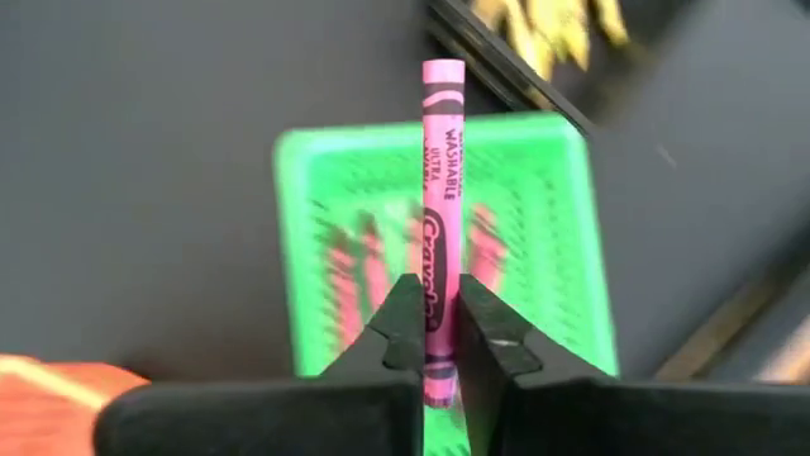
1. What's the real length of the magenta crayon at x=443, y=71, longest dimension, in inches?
It's about 3.1 in long.
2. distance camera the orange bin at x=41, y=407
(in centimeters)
14.6 cm from the camera.
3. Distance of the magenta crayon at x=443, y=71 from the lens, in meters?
I'd say 0.088 m.
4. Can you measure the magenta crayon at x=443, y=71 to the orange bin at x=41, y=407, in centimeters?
Just about 17.9 cm.
